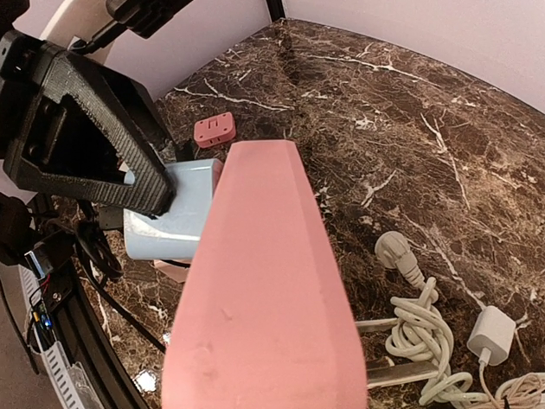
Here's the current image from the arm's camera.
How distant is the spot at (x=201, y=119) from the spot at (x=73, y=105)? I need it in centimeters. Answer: 40.5
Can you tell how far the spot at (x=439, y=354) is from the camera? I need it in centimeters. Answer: 20.4
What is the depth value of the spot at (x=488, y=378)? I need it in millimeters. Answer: 205
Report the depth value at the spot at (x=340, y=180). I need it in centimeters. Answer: 36.6
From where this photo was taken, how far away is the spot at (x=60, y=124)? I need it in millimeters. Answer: 105
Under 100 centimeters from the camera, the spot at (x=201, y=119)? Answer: yes
